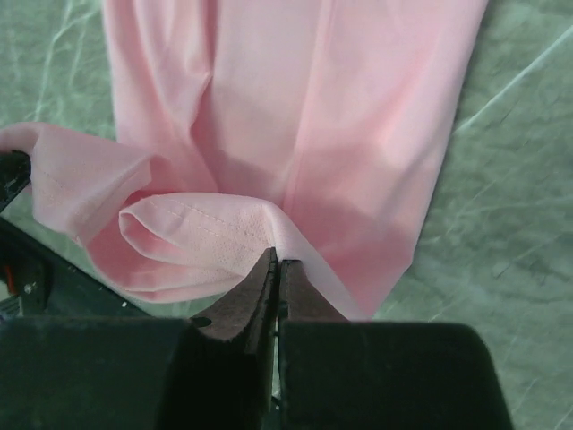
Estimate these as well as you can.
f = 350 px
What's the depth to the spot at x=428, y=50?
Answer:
Approx. 180 mm
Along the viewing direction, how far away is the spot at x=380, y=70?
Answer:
Approx. 194 mm
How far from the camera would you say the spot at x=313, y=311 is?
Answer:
Approx. 82 mm
